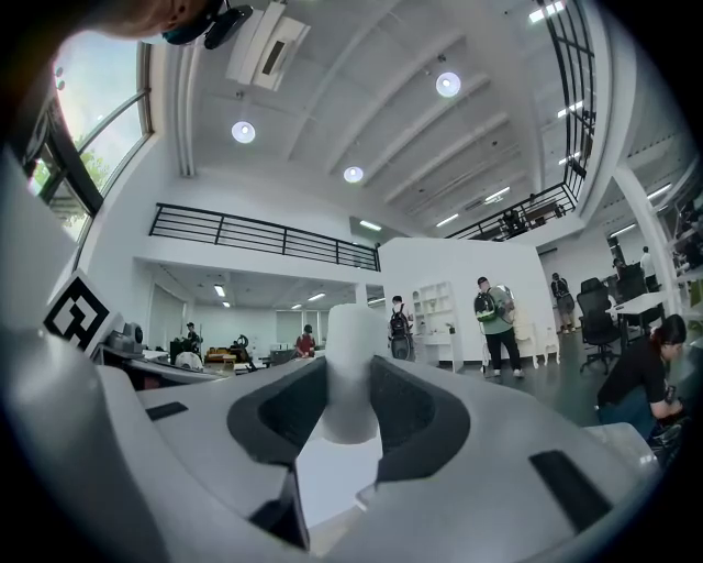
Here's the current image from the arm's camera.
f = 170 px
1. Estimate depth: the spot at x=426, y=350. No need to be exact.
301 centimetres
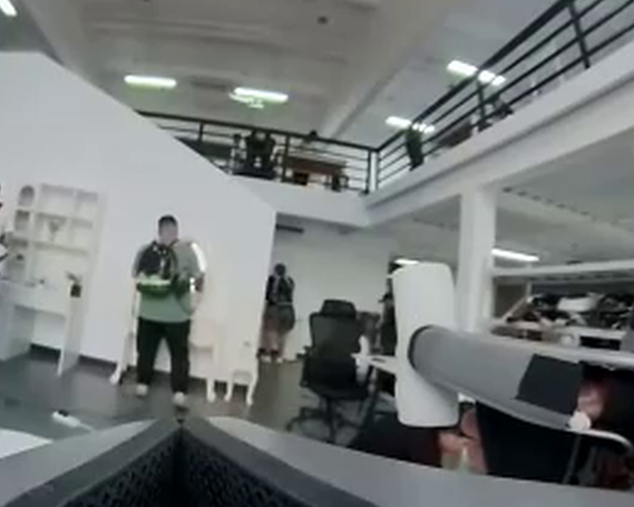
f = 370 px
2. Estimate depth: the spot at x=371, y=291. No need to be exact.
646 centimetres
